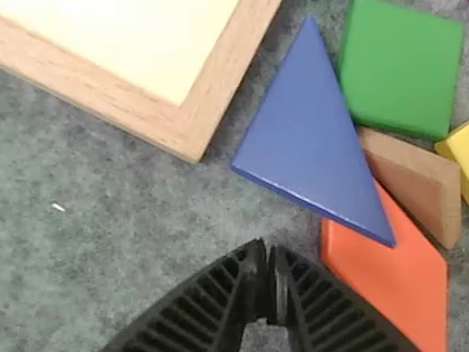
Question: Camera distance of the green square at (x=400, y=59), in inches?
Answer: The camera is 5.8 inches from the green square at (x=400, y=59).

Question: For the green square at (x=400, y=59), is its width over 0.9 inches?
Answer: Yep

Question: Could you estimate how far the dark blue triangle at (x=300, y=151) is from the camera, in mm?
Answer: Roughly 132 millimeters.

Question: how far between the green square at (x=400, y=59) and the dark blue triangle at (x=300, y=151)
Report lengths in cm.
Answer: I'd say 4.3 centimeters.

